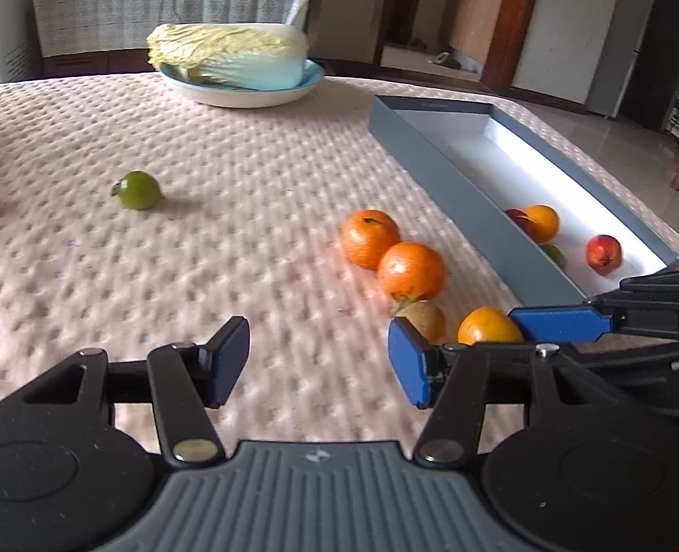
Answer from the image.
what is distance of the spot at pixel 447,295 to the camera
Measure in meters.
0.261 m

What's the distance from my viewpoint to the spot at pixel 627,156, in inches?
88.2 in

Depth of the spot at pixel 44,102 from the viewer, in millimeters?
370 mm

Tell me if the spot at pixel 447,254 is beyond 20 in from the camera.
nope

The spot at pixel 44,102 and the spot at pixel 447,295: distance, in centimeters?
47.9 cm

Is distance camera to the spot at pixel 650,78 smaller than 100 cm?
nope

